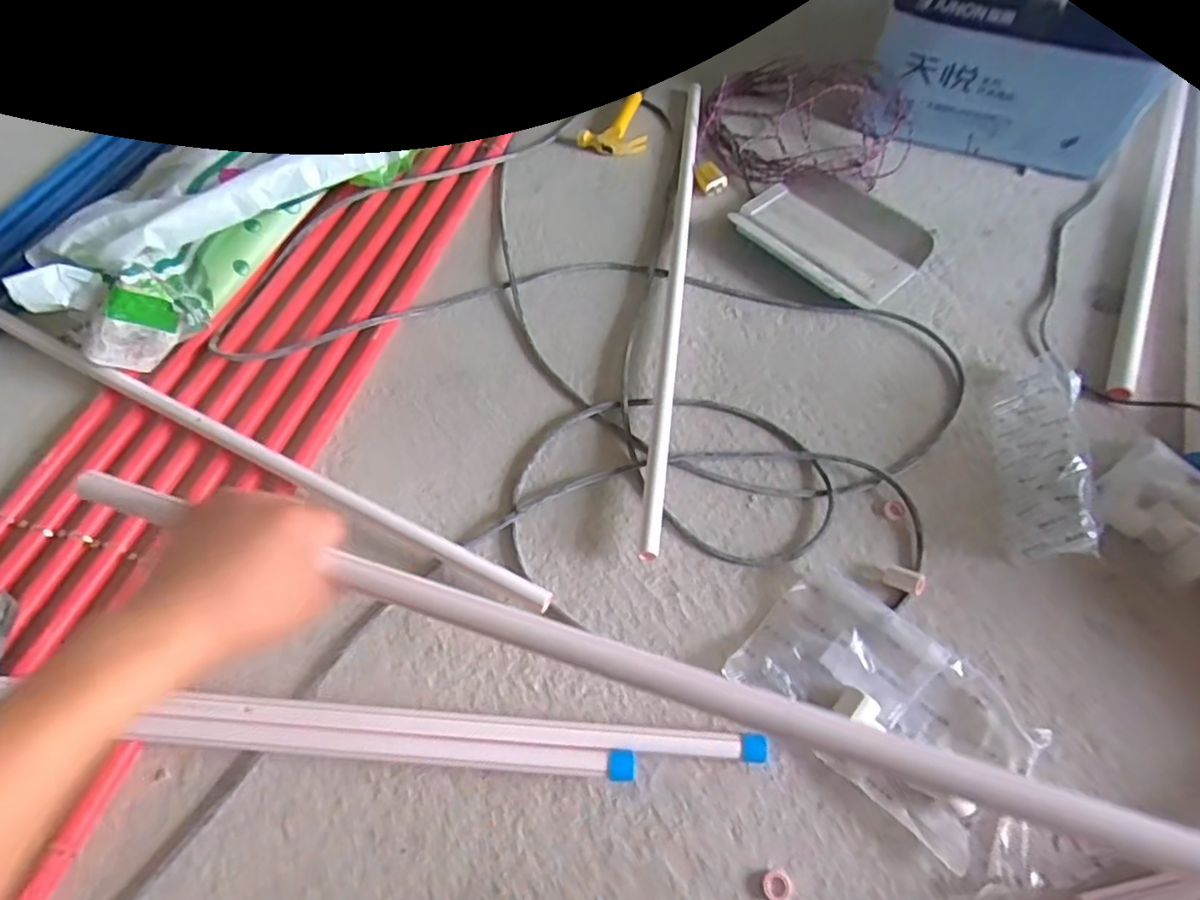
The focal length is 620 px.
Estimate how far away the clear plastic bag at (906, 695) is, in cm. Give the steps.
Edge pixels: (728, 657), (971, 867)
Physical size ~ 28.1 cm
Apparent size = sqrt((971 - 728)**2 + (867 - 657)**2) = 321 px
Depth = focal length * physical size / apparent size = 620 * 28.1 / 321 = 54.3 cm
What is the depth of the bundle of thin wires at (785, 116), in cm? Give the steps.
Edge pixels: (698, 129), (909, 123)
Physical size ~ 32.0 cm
Apparent size = sqrt((909 - 698)**2 + (129 - 123)**2) = 211 px
Depth = focal length * physical size / apparent size = 620 * 32.0 / 211 = 94.0 cm
